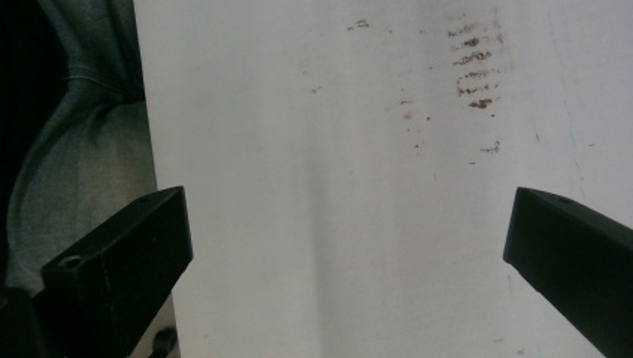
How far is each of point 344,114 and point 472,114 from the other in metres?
0.092

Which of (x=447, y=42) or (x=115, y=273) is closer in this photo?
(x=115, y=273)

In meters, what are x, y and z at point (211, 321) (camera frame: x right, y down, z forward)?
(-0.073, 0.100, 0.226)

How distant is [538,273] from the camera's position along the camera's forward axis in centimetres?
8.5

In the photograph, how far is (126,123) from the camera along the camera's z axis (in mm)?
355

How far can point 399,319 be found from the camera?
22.6 centimetres

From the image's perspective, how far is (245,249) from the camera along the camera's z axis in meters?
0.228

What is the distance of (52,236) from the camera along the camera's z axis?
0.306 meters

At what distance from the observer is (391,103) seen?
0.232 metres

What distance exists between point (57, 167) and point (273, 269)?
24.9 cm

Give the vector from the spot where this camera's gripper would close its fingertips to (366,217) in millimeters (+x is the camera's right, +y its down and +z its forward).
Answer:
(27, 21, 117)

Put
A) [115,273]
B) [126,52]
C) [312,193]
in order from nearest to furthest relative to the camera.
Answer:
[115,273]
[312,193]
[126,52]

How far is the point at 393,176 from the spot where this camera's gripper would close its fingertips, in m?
0.127

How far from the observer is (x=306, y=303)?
0.227m

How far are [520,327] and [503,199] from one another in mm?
91

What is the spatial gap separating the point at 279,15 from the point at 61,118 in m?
0.246

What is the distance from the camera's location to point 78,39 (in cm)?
33.5

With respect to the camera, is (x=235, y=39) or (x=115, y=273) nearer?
(x=115, y=273)

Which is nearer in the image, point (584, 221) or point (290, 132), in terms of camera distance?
point (584, 221)

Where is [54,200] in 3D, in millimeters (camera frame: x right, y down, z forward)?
(-251, 21, 309)

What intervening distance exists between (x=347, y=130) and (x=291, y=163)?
0.150 feet

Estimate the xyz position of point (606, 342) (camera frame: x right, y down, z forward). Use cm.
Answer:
(6.1, 3.4, 6.8)

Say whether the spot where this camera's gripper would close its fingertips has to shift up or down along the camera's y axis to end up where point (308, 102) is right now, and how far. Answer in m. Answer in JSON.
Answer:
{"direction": "up", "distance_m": 0.061}

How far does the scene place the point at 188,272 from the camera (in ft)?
0.744

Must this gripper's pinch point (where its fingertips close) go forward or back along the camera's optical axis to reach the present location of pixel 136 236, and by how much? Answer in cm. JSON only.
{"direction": "back", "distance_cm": 4.2}

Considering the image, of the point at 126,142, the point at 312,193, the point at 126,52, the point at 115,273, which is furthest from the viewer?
the point at 126,52

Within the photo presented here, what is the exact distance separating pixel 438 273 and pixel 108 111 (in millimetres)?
366
